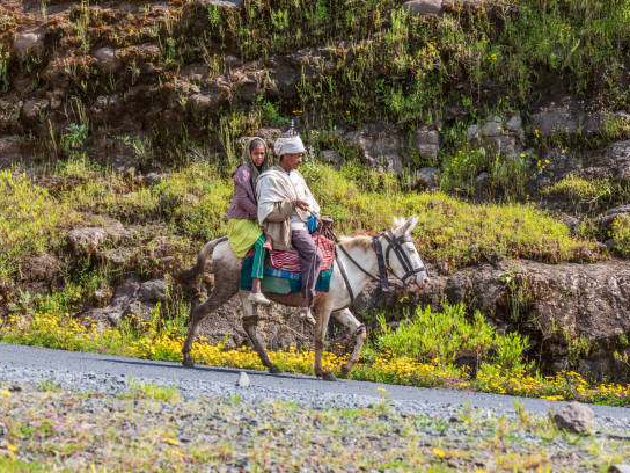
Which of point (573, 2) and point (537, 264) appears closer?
point (537, 264)

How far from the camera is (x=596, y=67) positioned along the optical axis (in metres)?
14.8

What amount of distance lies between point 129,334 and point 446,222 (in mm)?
5999

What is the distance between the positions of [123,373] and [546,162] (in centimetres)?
1039

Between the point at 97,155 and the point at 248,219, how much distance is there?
807cm

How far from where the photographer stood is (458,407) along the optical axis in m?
5.53

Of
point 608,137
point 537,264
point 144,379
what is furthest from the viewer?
point 608,137

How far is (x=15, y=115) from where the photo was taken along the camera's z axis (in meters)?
16.4

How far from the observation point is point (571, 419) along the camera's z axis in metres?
4.80

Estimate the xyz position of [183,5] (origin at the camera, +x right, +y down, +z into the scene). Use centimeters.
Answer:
(-357, -627, 1774)

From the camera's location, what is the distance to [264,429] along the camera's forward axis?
4.48m

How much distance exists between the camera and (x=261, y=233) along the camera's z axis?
28.8 feet

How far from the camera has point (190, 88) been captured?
15857 mm

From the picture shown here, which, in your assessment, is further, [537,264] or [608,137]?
[608,137]

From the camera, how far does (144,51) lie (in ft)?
54.6

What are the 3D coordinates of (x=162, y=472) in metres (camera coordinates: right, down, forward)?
(-0.83, 1.29, 3.58)

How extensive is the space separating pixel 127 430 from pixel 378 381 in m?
5.25

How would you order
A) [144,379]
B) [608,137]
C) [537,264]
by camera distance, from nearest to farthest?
1. [144,379]
2. [537,264]
3. [608,137]

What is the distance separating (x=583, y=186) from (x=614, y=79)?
3099mm

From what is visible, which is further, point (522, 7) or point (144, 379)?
point (522, 7)

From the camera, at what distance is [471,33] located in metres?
16.0

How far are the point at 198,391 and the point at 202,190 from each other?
8.47 m

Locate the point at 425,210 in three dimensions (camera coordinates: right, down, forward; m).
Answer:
(2.17, -0.51, 12.86)
